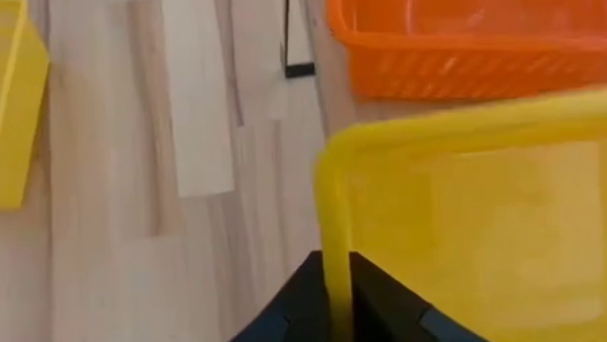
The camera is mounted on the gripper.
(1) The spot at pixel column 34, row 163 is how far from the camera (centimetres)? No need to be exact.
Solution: Estimated at 33 centimeters.
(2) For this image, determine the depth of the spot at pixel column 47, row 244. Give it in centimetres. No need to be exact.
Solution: 31 centimeters or so.
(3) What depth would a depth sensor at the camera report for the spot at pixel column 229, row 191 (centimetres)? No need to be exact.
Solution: Approximately 32 centimeters.
